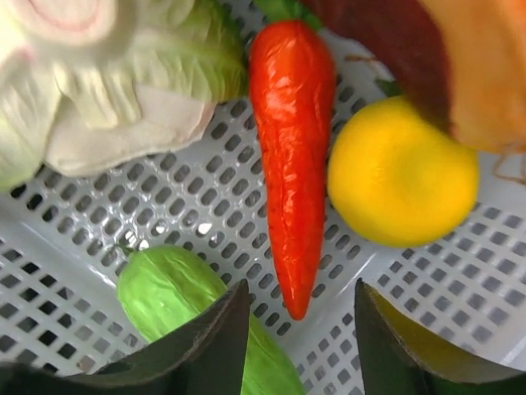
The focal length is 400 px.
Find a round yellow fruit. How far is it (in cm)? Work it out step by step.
Position in the image: (403, 181)
Opposite edges: (339, 134), (458, 224)
Size in the image = √((458 − 339)² + (224 − 134)²) = 149 px
Actual size ≈ 7.1 cm
Distance from the camera = focal length × actual size ÷ size in the image = 400 × 7.1 ÷ 149 = 19.1 cm
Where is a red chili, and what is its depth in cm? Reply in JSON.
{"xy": [291, 62], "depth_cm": 17.4}
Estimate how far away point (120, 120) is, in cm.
15.1
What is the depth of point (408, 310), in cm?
20.2
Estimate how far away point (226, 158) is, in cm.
21.8
